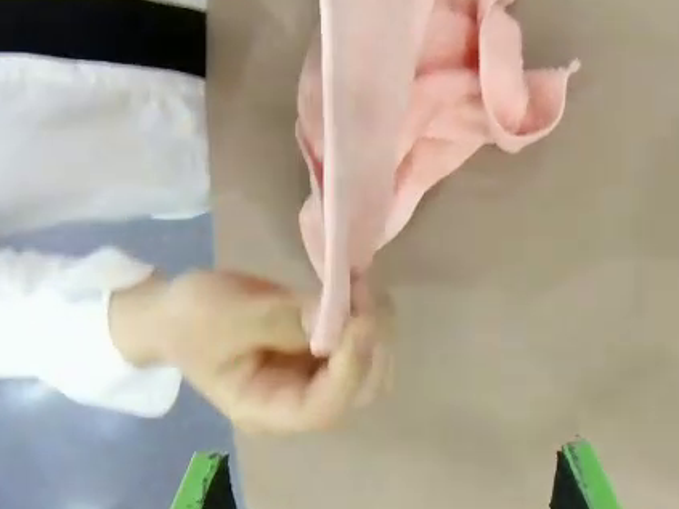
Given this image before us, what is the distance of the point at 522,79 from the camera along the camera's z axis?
1.671 ft

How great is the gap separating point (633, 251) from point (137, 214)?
0.576 metres

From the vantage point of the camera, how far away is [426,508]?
668 millimetres

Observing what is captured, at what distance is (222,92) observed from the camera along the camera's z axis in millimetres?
707

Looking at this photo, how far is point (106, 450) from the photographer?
2195mm

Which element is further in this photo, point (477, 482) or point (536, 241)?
point (477, 482)

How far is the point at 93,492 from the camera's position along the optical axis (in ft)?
7.505

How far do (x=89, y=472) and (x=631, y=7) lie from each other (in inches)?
100.51

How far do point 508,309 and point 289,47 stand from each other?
39.2 centimetres

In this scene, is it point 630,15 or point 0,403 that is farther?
point 0,403

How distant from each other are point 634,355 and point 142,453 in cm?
201.3

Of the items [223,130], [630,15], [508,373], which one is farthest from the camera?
[223,130]

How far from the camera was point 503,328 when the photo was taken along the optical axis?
0.603m

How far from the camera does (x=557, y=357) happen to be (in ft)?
1.913

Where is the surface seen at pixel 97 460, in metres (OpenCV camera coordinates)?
(-1.052, 0.849, 2.235)

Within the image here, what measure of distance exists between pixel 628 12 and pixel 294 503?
729mm

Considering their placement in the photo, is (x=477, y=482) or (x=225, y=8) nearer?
(x=477, y=482)

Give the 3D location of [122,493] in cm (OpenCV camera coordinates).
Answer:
(-93.5, 98.3, 220.0)

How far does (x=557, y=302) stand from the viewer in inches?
22.70

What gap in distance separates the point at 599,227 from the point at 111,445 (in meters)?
2.173

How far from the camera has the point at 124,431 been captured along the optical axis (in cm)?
212.6

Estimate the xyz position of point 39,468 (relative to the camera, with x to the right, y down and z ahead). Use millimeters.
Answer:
(-1486, 997, 2447)

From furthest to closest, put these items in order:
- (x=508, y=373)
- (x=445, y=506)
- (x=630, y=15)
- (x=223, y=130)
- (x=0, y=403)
1. (x=0, y=403)
2. (x=223, y=130)
3. (x=445, y=506)
4. (x=508, y=373)
5. (x=630, y=15)
